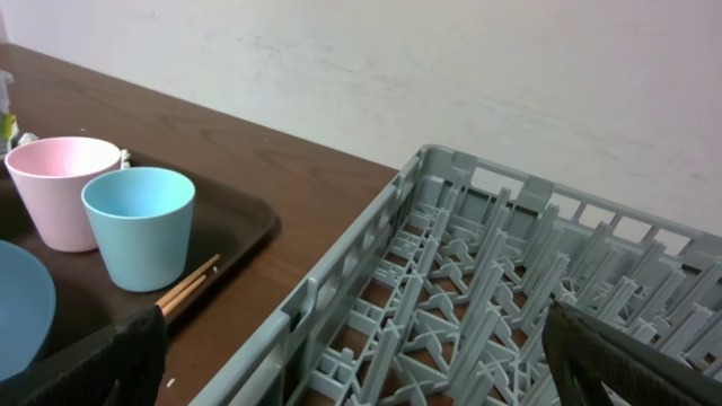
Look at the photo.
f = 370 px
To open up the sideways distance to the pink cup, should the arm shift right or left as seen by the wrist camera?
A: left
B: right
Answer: B
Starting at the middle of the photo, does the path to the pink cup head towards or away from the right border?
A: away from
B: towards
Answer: A
